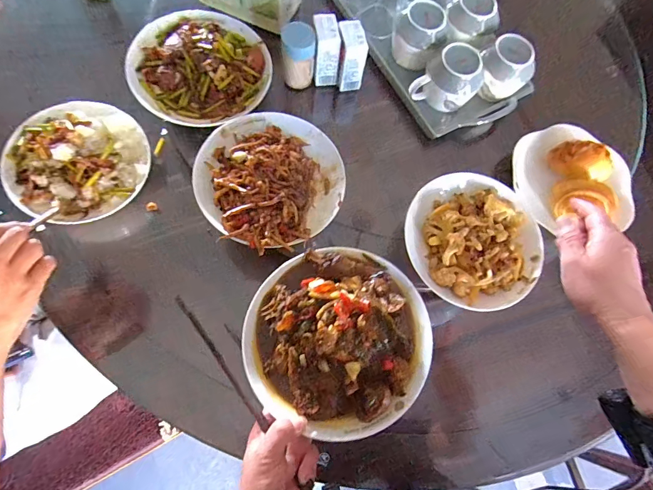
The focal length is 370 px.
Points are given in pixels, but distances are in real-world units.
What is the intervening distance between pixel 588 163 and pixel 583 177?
0.066 feet

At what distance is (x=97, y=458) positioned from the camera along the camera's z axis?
726mm

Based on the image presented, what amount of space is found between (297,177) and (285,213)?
67 mm

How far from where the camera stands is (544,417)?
0.58 meters

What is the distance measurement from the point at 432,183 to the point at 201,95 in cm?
36.3

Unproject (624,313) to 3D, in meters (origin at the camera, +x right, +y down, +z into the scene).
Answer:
(0.278, 0.064, 0.329)

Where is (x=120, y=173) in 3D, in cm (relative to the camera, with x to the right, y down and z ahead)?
(-30.6, -10.6, 57.0)

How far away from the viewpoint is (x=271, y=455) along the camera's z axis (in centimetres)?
33.8

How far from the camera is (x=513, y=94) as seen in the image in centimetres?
59.1

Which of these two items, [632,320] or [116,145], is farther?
[116,145]

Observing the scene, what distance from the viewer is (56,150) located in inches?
21.73

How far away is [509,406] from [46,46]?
3.541 ft

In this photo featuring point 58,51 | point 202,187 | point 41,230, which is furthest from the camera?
point 58,51

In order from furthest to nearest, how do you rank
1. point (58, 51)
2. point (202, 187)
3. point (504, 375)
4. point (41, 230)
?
point (58, 51) → point (504, 375) → point (41, 230) → point (202, 187)

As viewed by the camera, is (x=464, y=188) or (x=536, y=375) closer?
(x=464, y=188)

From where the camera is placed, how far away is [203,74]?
1.820 ft

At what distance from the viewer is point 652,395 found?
1.020 ft

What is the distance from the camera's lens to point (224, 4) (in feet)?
2.00

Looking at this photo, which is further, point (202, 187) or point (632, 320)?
point (202, 187)

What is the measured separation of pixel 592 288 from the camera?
343 millimetres

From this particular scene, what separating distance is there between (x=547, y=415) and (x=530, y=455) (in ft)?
0.24

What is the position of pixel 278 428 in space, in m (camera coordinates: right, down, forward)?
(-0.045, 0.175, 0.348)

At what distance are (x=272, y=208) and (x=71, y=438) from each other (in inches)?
25.48
